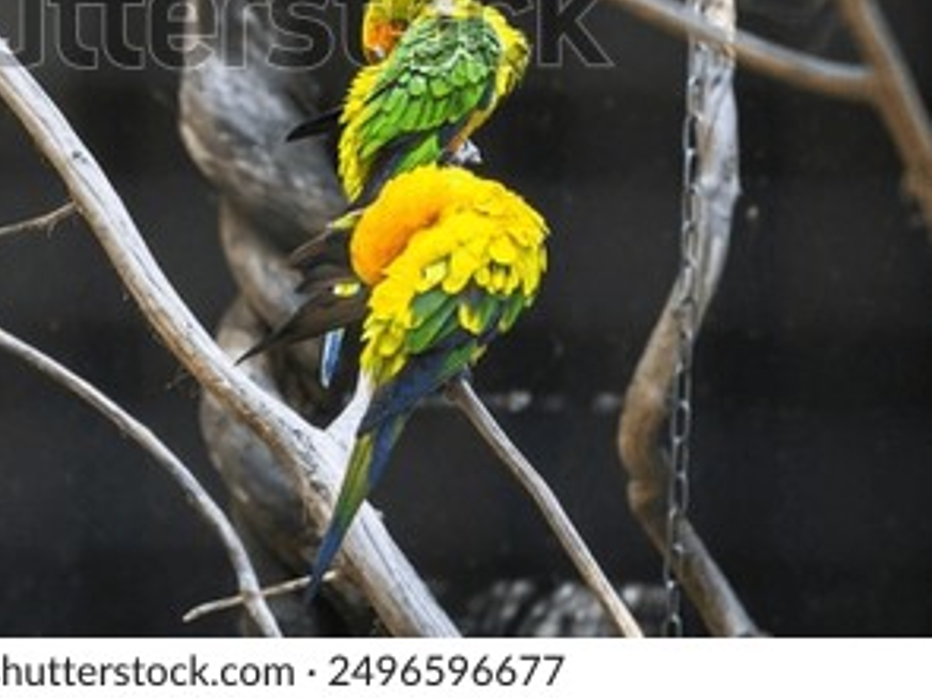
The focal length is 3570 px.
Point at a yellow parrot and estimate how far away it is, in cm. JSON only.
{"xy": [431, 304], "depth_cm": 198.0}
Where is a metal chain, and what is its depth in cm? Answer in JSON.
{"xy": [690, 131], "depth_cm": 222.6}
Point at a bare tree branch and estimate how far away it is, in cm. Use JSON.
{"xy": [706, 61], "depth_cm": 238.0}
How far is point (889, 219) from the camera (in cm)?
267.8
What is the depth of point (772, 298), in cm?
269.3
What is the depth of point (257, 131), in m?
2.576
